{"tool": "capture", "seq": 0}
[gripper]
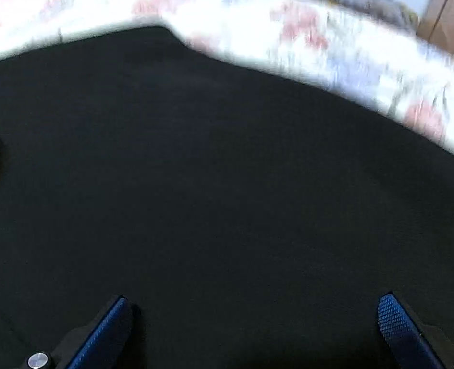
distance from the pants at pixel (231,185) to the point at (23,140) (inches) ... 5.9
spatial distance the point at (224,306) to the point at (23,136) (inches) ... 6.9
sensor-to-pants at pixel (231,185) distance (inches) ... 5.7
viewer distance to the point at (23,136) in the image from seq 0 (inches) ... 6.7
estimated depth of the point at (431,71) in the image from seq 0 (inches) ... 10.3
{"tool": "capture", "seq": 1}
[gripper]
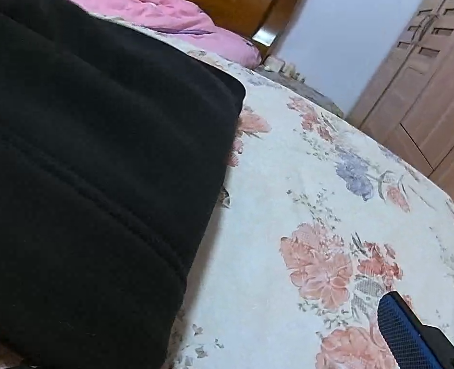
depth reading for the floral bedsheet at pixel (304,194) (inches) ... 10.0
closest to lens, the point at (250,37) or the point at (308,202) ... point at (308,202)
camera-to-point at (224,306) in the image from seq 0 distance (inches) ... 4.3
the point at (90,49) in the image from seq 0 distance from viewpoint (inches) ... 9.0
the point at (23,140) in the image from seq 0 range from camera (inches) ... 6.7
